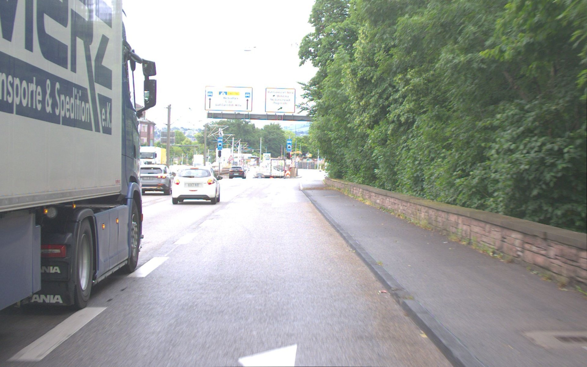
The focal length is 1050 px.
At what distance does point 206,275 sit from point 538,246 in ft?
14.8

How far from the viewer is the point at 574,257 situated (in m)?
12.4

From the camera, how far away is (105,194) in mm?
11376

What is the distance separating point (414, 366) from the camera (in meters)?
8.01

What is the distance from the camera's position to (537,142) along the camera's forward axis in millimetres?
17737

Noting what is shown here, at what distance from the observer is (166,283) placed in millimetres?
13388

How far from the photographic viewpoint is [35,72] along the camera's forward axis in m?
8.25

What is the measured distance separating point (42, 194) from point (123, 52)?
5269 mm

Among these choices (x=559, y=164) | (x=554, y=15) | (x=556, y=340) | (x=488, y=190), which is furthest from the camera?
(x=488, y=190)

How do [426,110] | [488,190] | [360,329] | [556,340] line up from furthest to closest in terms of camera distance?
1. [426,110]
2. [488,190]
3. [360,329]
4. [556,340]

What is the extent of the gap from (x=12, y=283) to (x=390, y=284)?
21.2ft

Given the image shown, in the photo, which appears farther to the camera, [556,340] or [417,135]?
[417,135]

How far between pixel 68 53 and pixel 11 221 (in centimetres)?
212

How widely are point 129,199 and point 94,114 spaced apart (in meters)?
3.04

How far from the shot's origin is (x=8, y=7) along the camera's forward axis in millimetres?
7349

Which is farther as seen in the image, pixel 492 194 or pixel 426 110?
pixel 426 110

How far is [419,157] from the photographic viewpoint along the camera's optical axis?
1164 inches

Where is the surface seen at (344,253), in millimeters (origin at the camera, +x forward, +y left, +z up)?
(17946, -912, -1244)

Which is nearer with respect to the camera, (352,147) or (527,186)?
(527,186)

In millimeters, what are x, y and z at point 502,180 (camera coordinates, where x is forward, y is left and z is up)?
(21861, -4399, -9)

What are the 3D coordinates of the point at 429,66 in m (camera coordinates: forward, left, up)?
(23.46, -3.09, 2.53)

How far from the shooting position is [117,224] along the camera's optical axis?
40.3 feet

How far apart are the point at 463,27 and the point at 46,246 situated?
467 inches
